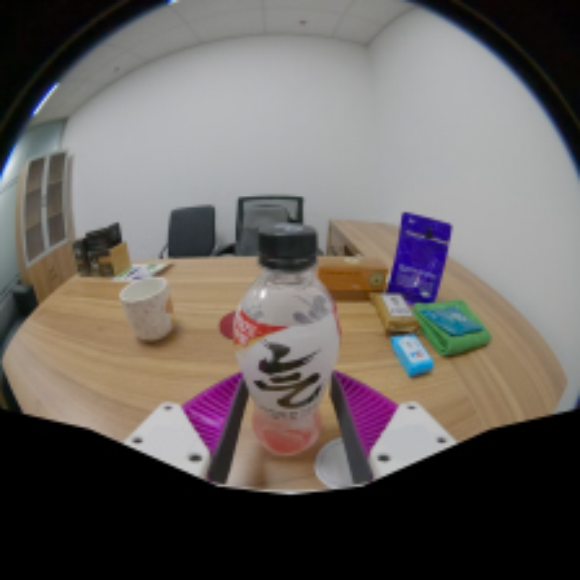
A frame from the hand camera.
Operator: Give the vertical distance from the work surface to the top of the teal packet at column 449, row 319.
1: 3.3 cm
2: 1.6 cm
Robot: 1
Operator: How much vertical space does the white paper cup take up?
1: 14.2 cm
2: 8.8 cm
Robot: 2
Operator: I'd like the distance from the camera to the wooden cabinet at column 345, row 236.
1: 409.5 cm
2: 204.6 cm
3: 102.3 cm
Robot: 3
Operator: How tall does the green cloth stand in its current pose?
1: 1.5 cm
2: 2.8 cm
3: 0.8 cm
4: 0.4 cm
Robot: 2
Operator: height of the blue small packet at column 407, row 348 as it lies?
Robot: 2.2 cm
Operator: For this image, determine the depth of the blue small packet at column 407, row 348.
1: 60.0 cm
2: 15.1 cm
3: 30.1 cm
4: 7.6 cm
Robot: 3
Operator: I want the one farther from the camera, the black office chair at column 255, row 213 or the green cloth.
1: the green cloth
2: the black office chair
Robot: 2
